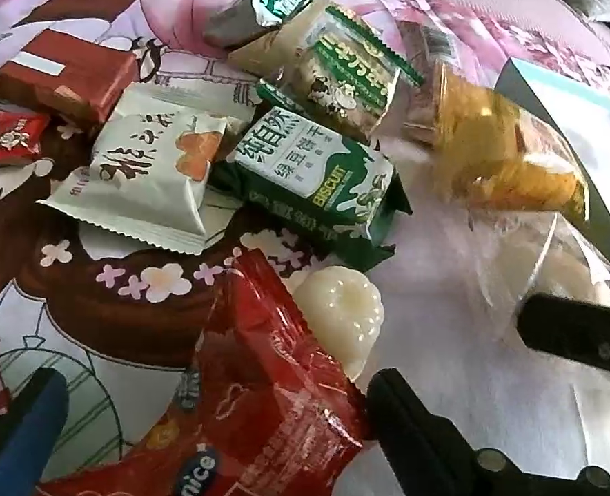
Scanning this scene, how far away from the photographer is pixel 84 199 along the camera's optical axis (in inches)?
5.63

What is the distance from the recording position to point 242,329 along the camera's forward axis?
0.089 meters

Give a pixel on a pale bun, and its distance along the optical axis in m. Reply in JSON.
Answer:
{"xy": [341, 310], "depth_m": 0.117}

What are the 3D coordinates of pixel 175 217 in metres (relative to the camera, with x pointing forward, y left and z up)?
(0.150, 0.047, 0.011)

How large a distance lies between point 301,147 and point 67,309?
10.9cm

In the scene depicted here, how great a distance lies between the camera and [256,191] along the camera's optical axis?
0.163 metres

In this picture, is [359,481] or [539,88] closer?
[359,481]

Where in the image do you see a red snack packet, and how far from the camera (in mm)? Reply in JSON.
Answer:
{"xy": [237, 462], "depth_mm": 80}

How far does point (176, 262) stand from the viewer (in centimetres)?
15.1

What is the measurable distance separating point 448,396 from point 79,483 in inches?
4.92

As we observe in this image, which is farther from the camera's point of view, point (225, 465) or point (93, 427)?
point (93, 427)

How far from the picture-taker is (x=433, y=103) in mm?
210

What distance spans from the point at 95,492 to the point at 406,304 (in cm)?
12.6

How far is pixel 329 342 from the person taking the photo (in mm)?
115

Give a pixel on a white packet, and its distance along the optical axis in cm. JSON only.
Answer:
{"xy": [148, 172], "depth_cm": 14.8}

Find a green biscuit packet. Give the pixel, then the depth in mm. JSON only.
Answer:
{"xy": [313, 179], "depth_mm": 159}

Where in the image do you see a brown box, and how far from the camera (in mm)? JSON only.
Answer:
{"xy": [65, 75], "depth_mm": 167}

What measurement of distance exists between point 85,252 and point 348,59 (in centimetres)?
15.1

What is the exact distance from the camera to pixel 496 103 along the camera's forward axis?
16.8 cm

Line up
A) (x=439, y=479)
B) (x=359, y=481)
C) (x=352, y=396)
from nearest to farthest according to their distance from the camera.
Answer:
(x=439, y=479) < (x=352, y=396) < (x=359, y=481)

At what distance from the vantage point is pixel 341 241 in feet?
0.526

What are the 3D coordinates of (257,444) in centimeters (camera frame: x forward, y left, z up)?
(8.1, 0.9, -4.1)
